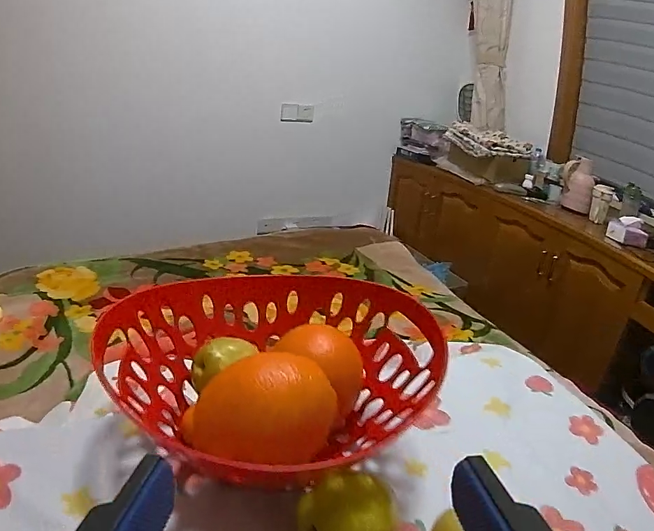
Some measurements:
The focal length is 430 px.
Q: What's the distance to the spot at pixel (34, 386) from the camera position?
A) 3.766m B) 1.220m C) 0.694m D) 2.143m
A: C
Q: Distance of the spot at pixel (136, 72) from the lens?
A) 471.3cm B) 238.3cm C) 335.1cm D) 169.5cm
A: D
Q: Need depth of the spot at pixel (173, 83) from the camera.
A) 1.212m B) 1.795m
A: B
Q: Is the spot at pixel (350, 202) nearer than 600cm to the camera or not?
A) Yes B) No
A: A
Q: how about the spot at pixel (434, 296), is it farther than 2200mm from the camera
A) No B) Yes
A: A
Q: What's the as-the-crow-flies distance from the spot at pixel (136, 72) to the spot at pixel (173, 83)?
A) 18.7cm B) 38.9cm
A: A
